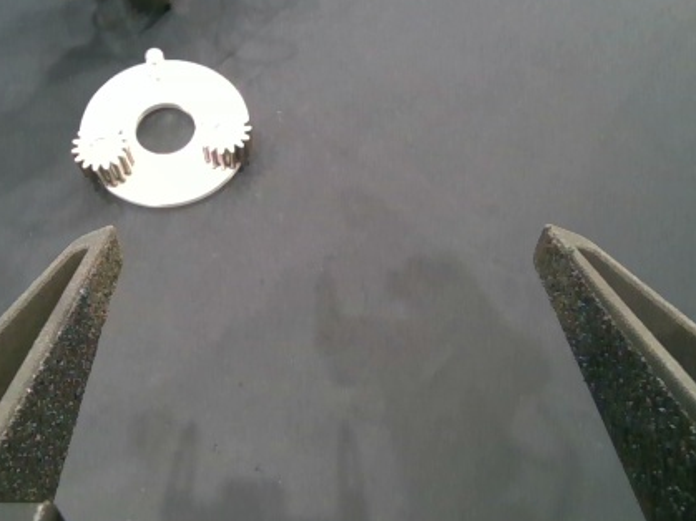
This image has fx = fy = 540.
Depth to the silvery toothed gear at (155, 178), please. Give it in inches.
The camera is 16.8 in from the silvery toothed gear at (155, 178).
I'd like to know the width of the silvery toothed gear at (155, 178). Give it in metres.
Close to 0.139 m.
